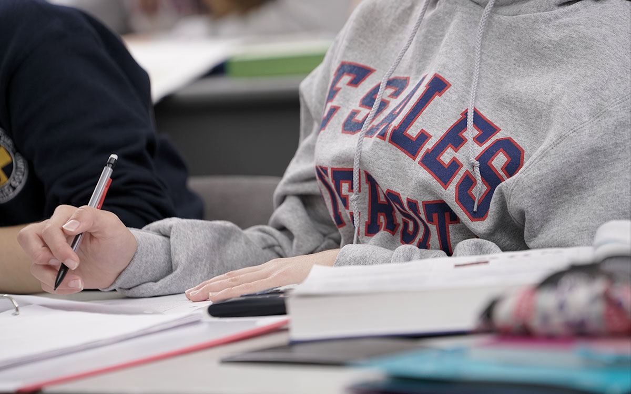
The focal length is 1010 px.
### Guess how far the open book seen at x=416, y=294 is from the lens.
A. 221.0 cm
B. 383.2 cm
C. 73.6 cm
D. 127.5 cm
C

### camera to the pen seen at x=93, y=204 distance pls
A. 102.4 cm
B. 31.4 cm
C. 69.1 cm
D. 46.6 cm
A

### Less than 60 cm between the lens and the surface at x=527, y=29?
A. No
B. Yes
A

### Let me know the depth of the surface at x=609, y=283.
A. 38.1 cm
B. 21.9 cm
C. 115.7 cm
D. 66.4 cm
D

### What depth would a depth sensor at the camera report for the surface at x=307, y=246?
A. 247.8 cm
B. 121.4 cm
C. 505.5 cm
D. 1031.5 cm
B

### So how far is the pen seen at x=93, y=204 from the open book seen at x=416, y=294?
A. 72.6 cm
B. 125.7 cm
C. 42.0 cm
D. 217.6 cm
C

